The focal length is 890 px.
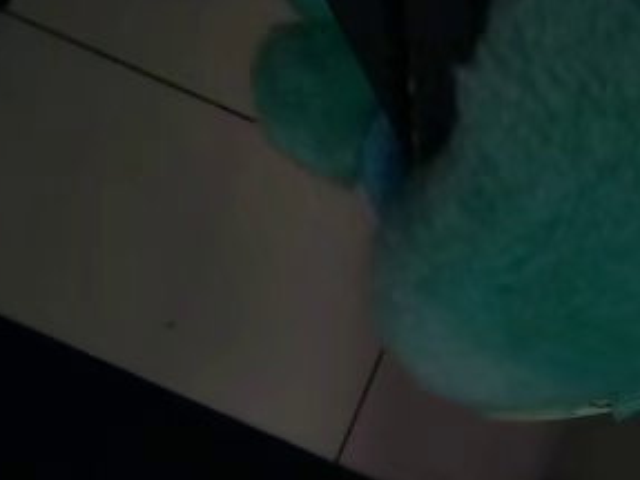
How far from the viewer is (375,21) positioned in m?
0.08

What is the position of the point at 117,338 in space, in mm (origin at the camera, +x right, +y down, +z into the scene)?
(-161, 80, 751)

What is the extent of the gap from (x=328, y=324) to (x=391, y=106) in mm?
627

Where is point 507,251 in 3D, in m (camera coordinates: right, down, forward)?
(0.016, 0.001, 0.074)

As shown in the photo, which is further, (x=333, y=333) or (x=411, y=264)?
(x=333, y=333)

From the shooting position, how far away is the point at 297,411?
72.2 centimetres

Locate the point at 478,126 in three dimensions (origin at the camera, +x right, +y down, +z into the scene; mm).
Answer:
(13, -9, 72)

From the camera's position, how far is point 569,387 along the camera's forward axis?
0.08 metres

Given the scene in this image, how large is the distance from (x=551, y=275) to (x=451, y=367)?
17 mm

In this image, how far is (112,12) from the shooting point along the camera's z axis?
2.336 ft

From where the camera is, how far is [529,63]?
2.68 inches

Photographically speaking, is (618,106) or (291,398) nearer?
(618,106)

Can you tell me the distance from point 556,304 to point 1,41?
72.8cm

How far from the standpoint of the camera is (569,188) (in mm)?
70

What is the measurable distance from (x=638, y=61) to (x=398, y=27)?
0.067ft

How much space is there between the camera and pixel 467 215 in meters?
0.07

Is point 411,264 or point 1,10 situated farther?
point 1,10

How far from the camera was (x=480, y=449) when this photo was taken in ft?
2.29

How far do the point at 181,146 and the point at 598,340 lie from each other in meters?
0.65

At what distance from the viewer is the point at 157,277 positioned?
734 mm

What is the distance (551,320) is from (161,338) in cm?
68.2
